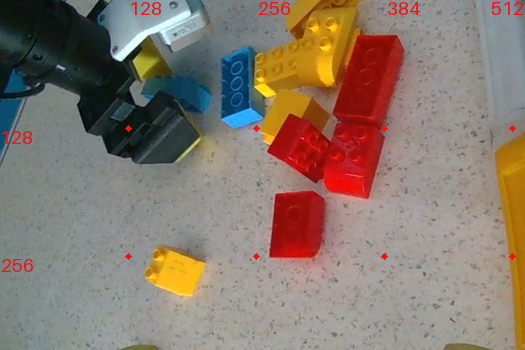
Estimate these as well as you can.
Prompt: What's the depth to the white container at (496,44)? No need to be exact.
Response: 9 in

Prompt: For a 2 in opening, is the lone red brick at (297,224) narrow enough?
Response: Yes

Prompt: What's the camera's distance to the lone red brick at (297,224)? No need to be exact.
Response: 12 in

